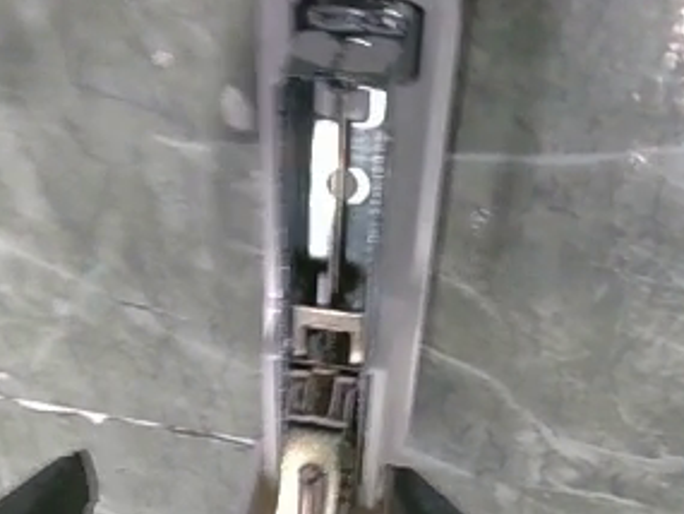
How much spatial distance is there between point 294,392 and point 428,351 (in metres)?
0.040

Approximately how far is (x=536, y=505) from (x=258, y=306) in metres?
0.080

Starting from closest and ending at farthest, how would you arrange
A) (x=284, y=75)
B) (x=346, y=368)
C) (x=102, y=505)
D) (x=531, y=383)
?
(x=284, y=75), (x=346, y=368), (x=531, y=383), (x=102, y=505)

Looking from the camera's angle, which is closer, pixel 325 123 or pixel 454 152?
pixel 325 123

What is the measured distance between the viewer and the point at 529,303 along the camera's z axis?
179mm

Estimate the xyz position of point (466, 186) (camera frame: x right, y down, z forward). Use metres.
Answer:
(0.021, -0.012, 0.166)

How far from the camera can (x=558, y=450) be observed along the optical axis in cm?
20.0

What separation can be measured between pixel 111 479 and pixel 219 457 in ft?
0.109

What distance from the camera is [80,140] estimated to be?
0.570 ft

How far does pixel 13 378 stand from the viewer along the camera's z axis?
21.6 cm

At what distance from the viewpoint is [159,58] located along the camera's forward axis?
162 millimetres

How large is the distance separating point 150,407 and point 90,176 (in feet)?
0.201

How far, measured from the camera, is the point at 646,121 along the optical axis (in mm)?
154

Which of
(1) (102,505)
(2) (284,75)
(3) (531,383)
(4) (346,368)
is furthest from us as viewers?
(1) (102,505)

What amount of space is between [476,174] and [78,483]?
84 mm

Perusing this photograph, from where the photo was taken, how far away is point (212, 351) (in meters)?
0.200

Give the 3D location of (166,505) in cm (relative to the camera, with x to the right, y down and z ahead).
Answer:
(-4.5, 6.4, 23.4)

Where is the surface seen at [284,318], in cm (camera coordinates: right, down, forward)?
(-1.0, 1.0, 15.4)

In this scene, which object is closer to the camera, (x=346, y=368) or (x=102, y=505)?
(x=346, y=368)

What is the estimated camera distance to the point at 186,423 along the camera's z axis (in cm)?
21.5

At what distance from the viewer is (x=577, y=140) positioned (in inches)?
6.23

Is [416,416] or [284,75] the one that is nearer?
[284,75]

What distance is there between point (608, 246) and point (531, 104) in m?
0.031
